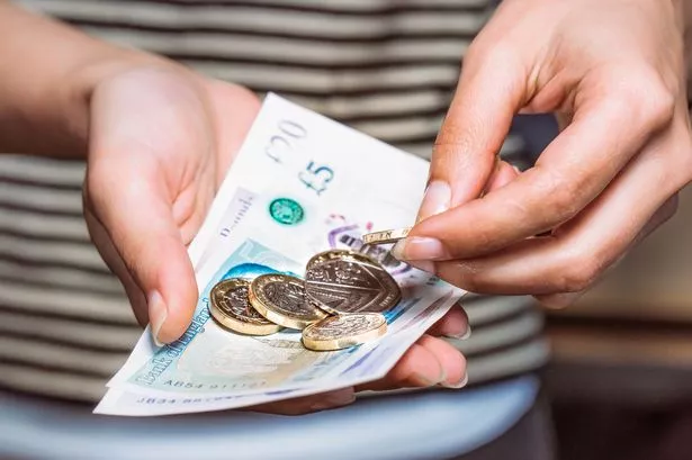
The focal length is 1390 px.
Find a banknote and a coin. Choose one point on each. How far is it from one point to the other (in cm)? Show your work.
Banknote: pixel (279, 233), depth ≈ 39.8 cm
Coin: pixel (349, 283), depth ≈ 37.9 cm
Gap in the image plane ≈ 2.4 cm
Depth gap = 39.8 − 37.9 = 1.9 cm
Total distance = √(gap in the image plane² + depth gap²) = √(2.4² + 1.9²) = 3.1 cm
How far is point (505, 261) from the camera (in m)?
0.336
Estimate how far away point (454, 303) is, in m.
0.357
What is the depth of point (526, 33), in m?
0.355
